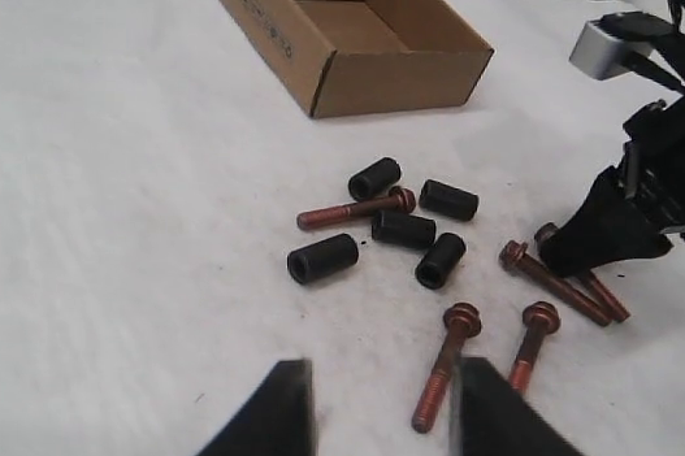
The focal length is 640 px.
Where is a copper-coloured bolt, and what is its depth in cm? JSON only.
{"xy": [463, 325], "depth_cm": 31.3}
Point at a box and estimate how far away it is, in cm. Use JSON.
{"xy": [359, 39], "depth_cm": 50.8}
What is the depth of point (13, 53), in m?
0.36
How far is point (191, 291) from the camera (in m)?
0.28
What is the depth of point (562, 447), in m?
0.09
